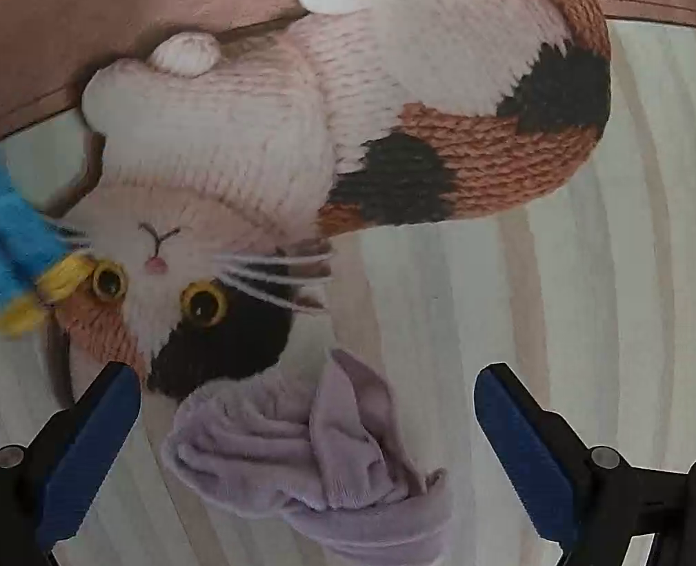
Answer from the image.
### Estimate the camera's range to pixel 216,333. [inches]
Maybe 5.4 inches.

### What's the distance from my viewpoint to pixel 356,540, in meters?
Somewhere near 0.133 meters.

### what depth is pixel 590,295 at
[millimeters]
Somewhere near 143 millimeters.

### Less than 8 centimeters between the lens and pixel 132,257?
no

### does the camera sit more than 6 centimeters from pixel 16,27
yes

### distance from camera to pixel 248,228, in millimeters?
Approximately 135 millimeters.

